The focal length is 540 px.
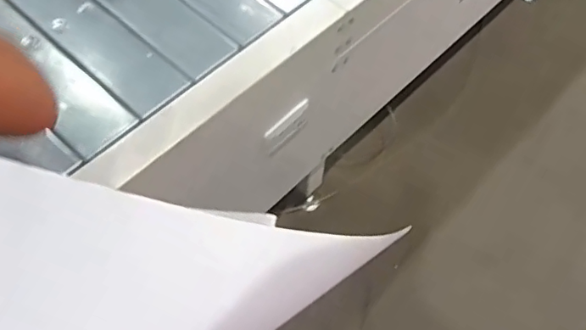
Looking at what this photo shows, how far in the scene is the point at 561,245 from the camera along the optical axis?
61.16 inches

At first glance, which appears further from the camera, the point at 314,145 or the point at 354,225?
the point at 354,225

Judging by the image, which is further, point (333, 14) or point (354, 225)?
point (354, 225)

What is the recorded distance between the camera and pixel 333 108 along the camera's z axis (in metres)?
1.128

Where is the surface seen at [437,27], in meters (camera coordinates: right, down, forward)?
(0.366, -0.343, 1.364)

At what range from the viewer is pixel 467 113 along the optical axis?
1662 millimetres

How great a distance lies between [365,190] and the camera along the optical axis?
5.219 ft

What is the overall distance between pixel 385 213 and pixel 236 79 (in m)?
0.853

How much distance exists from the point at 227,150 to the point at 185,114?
106mm

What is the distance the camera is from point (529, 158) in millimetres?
1654

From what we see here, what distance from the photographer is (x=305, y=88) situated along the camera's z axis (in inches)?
38.90

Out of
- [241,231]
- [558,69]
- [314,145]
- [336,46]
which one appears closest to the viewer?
[241,231]

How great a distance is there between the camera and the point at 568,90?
1.856 metres

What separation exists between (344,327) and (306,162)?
18.43 inches

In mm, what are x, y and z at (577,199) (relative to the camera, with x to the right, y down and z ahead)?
(893, 110, 1628)

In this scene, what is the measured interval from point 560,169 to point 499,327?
0.588 metres

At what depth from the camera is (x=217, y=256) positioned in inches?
9.54

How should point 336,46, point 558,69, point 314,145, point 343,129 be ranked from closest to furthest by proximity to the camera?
point 336,46 → point 314,145 → point 343,129 → point 558,69

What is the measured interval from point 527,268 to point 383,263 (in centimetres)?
43.2

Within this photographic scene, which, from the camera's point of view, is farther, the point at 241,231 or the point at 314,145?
the point at 314,145

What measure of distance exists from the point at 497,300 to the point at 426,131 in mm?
550

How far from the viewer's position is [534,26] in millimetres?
2036

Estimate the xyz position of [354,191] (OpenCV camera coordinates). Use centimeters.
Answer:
(18.7, 8.1, 158.8)
